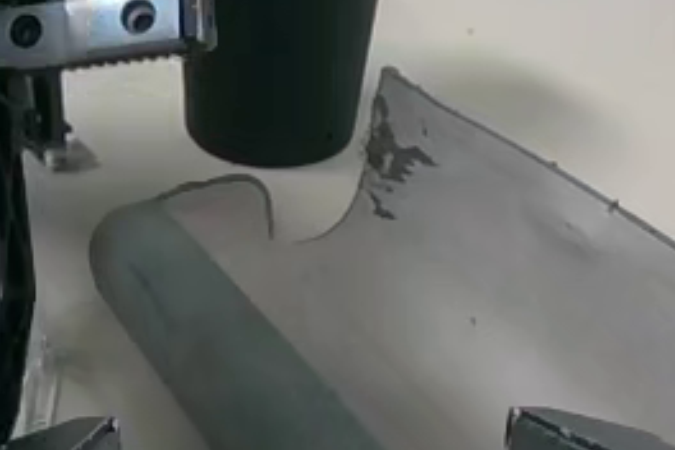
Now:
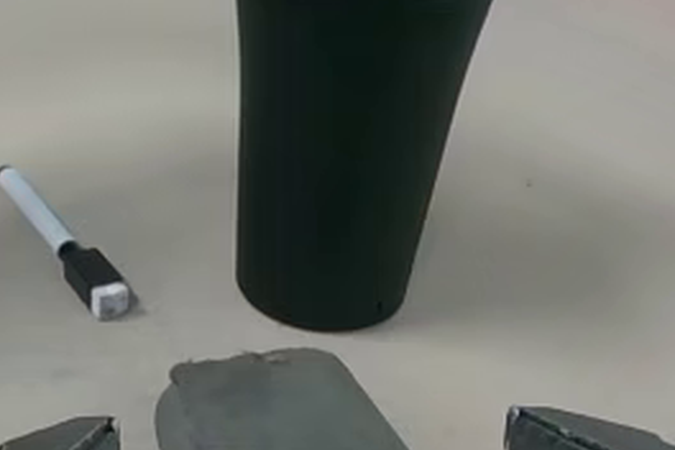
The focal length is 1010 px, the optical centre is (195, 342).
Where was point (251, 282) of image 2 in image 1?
[199, 126]
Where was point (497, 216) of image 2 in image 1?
[439, 58]
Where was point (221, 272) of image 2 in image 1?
[167, 119]
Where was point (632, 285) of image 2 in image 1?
[574, 110]
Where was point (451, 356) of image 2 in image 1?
hidden
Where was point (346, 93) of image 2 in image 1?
out of view
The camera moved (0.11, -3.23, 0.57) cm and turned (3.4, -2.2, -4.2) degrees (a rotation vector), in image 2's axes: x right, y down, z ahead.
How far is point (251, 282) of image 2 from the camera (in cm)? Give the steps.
Match in image 1: (199, 126)
Lens distortion: small
Corrected for the turn = (199, 126) rotated by (-3.4, 2.2, 4.2) degrees = (251, 190)
Disparity in y = 190 - 282 = -92 px
Pixels from centre = 190 - 342 = -152 px
Depth = (focal length * move down - pixels from centre * move ahead) / disparity = (1010 * (-3.23) - (-152) * 0.57) / (-92) = (-3262.3 - (-86.64)) / (-92) = -3175.66 / (-92) = 34.5 cm
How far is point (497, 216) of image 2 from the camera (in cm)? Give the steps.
Match in image 1: (439, 58)
Lens distortion: small
Corrected for the turn = (439, 58) rotated by (-3.4, 2.2, 4.2) degrees = (495, 139)
Disparity in y = 139 - 216 = -77 px
Pixels from centre = 139 - 342 = -203 px
Depth = (focal length * move down - pixels from centre * move ahead) / disparity = (1010 * (-3.23) - (-203) * 0.57) / (-77) = (-3262.3 - (-115.71)) / (-77) = -3146.59 / (-77) = 40.9 cm
